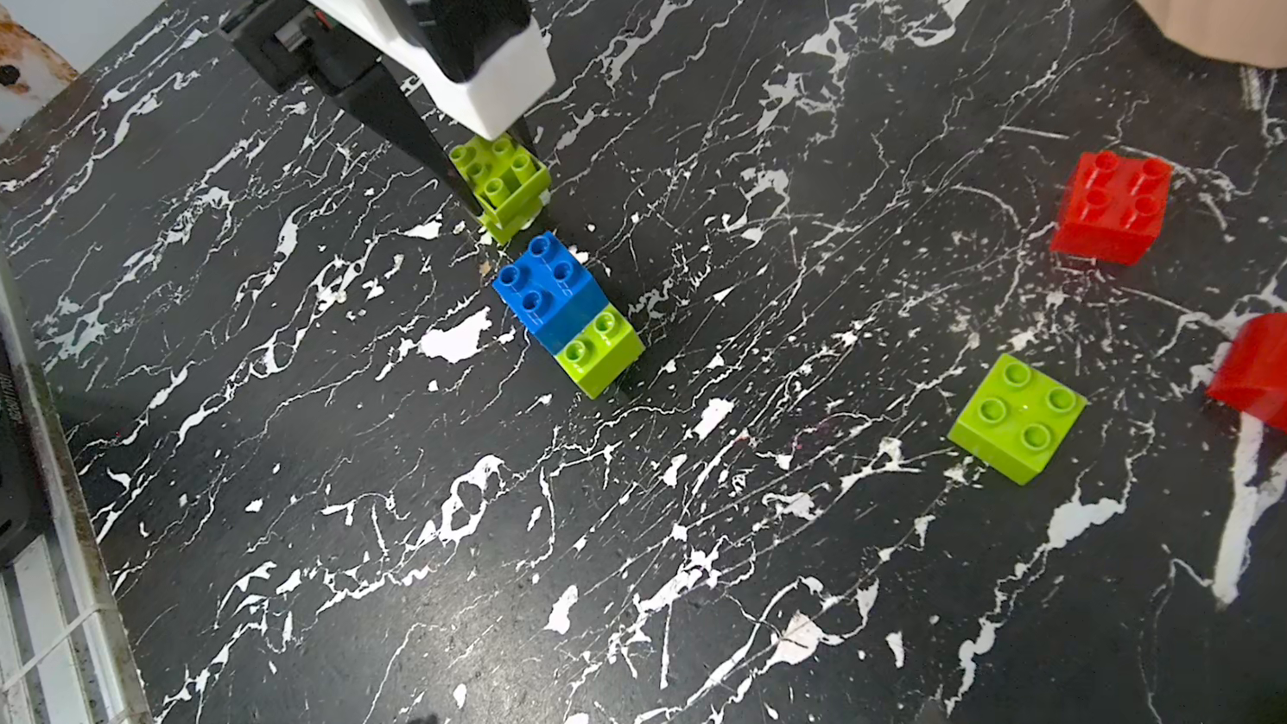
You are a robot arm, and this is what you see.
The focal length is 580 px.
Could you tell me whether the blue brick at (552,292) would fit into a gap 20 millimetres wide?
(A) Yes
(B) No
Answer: (B) No
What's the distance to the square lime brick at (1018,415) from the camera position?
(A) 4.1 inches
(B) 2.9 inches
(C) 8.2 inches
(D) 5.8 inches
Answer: (C) 8.2 inches
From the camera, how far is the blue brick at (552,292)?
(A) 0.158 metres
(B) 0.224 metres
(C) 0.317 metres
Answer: (B) 0.224 metres
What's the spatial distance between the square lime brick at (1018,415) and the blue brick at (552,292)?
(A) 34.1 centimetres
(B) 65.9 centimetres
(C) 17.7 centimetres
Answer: (C) 17.7 centimetres
